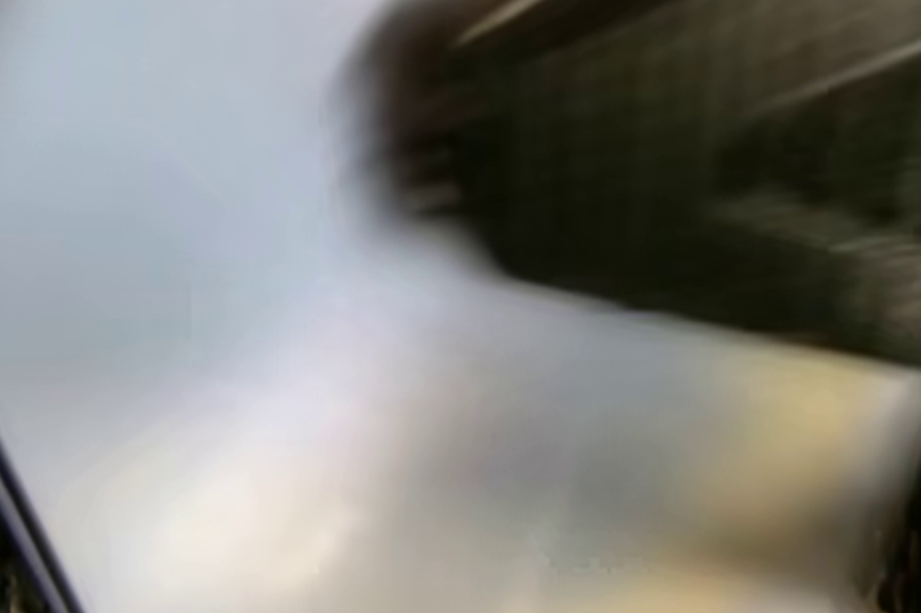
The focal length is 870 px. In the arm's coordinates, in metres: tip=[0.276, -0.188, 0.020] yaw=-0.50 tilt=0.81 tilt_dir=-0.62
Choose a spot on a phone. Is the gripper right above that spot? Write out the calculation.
Phone: at (356, 463)
Spot straight below the gripper: (352, 404)
Error right in the image ≈ 0.000 m
Error up in the image ≈ -0.010 m
Image right, in the arm's axes = (cos(yaw), sin(yaw)) = (cos(-0.50), sin(-0.50)) = (0.878, -0.479)
Image up, in the arm's axes = (-sin(yaw), cos(yaw)) = (0.479, 0.878)
Move = error right * image right + error up * image up = 0.000 * (0.878, -0.479) + (-0.010) * (0.479, 0.878) = (-0.005, -0.009) m
New position = tip + move = (0.276, -0.188) + (-0.005, -0.009) = (0.271, -0.197) m
Length of the move = sqrt((-0.005)^2 + (-0.009)^2) = 0.010 m
Lined up (within 0.02 m)? 0.010 < 0.02, so yes
